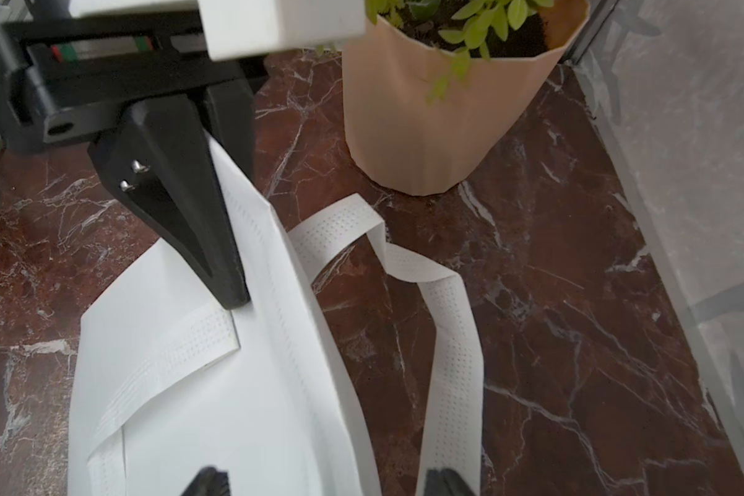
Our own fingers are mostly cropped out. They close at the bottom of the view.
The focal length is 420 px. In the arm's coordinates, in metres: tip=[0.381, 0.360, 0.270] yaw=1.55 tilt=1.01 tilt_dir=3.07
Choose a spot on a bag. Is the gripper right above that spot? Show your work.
Bag: pixel (204, 384)
Going straight down, the gripper lands at: (319, 491)
Gap right in the image ≈ -0.048 m
Gap up in the image ≈ 0.041 m
Image right, in the arm's axes = (cos(yaw), sin(yaw)) = (cos(1.55), sin(1.55)) = (0.021, 1.000)
Image up, in the arm's axes = (-sin(yaw), cos(yaw)) = (-1.000, 0.021)
Move = gap right · image right + gap up · image up = -0.048 · (0.021, 1.000) + 0.041 · (-1.000, 0.021) = (-0.042, -0.047) m
Target = tip + move = (0.381, 0.360) + (-0.042, -0.047) = (0.339, 0.313) m
Length of the move = √((-0.042)² + (-0.047)²) = 0.063 m
Lined up (within 0.02 m)? 0.063 ≥ 0.02, so no
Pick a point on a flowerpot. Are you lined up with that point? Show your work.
Flowerpot: pixel (419, 141)
Going straight down, the gripper lands at: (319, 491)
Gap right in the image ≈ 0.094 m
Gap up in the image ≈ 0.261 m
Image right, in the arm's axes = (cos(yaw), sin(yaw)) = (cos(1.55), sin(1.55)) = (0.021, 1.000)
Image up, in the arm's axes = (-sin(yaw), cos(yaw)) = (-1.000, 0.021)
Move = gap right · image right + gap up · image up = 0.094 · (0.021, 1.000) + 0.261 · (-1.000, 0.021) = (-0.259, 0.099) m
Target = tip + move = (0.381, 0.360) + (-0.259, 0.099) = (0.122, 0.459) m
Length of the move = √((-0.259)² + 0.099²) = 0.277 m
Lined up (within 0.02 m)? 0.277 ≥ 0.02, so no
